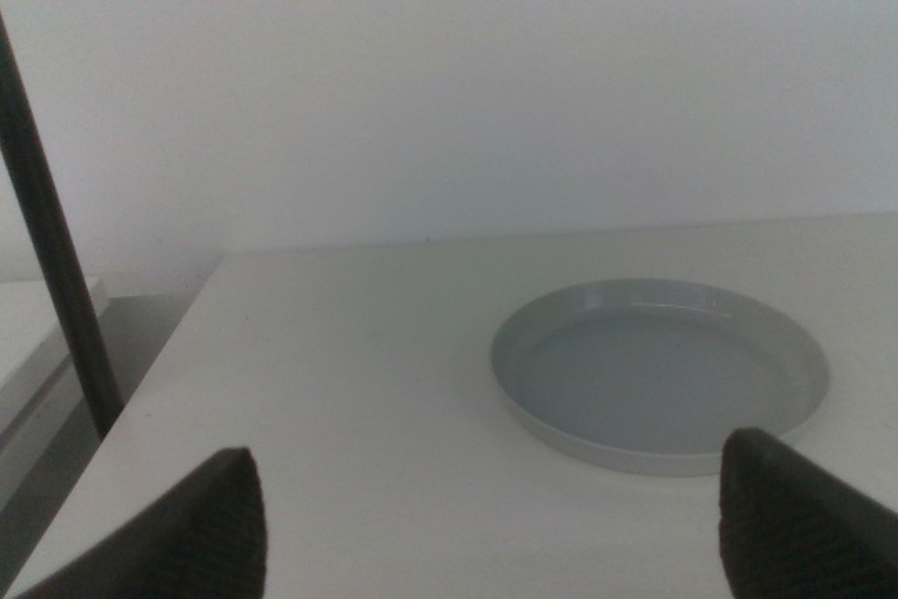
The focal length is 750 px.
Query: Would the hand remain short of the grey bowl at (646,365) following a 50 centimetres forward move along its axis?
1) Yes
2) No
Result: 2
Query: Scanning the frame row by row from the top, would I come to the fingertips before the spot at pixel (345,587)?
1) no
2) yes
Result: 2
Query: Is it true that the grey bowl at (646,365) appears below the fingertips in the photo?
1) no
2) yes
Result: 1
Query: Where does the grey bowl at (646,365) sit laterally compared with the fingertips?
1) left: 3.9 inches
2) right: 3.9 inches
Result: 2
